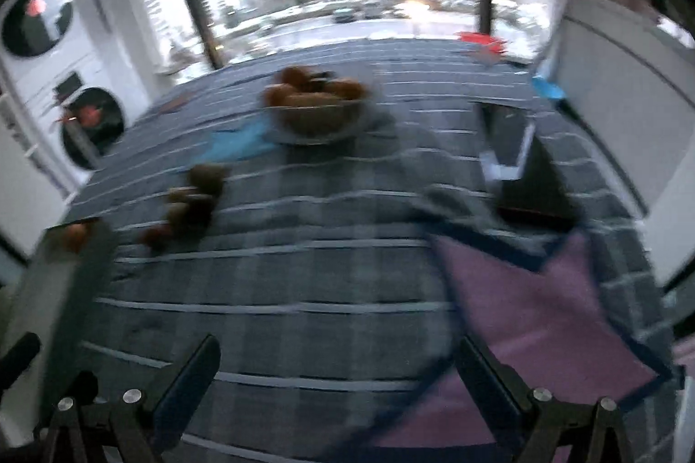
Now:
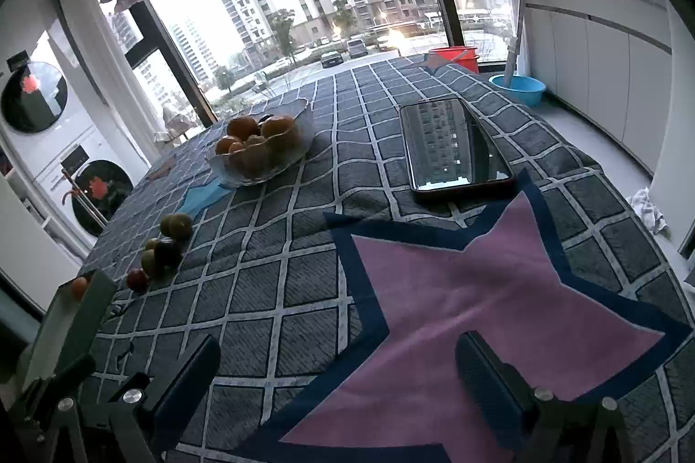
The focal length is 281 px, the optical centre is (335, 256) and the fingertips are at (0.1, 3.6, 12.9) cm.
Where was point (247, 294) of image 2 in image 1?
[322, 281]
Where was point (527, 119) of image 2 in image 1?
[584, 154]
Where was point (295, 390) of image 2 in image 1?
[389, 395]
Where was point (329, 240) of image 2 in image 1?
[413, 234]
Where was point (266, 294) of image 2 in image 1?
[348, 284]
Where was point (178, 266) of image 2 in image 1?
[208, 227]
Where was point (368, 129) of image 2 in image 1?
[434, 115]
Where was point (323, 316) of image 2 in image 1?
[415, 319]
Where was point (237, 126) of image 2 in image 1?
[290, 76]
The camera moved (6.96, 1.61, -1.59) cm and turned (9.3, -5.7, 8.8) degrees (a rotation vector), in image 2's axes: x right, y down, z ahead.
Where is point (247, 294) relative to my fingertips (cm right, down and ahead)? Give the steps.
Same point in image 1: (322, 281)
Lens distortion: small
Without the rotation = (322, 281) rotated by (-9.3, 5.7, -8.8) degrees = (358, 328)
Shift in x = 358 - 247 = 111 px
Pixels from centre = 358 - 335 = 23 px
Depth = (focal length · move right - pixels from centre · move ahead) / shift = (281 · 6.96 - 23 · (-1.59)) / 111 = (1955.76 - (-36.57)) / 111 = 1992.33 / 111 = 17.9 cm
Right of the camera ≈ -5.9 cm
Down from the camera ≈ 2.6 cm
Offset = (right, down, depth) - fingertips = (-5.9, 2.6, 17.9) - (0.1, 3.6, 12.9) = (-6.0, -1.0, 5.0) cm
If I closed now, would that point be between the fingertips? no
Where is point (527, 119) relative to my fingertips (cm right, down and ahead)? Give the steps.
Same point in image 1: (584, 154)
Lens distortion: too large to triangulate
Depth by eye ≈ 19.1 cm
Right of the camera ≈ 17.7 cm
Down from the camera ≈ -12.6 cm
Offset = (right, down, depth) - fingertips = (17.7, -12.6, 19.1) - (0.1, 3.6, 12.9) = (17.6, -16.2, 6.2) cm
If I closed now, would that point be between the fingertips? no
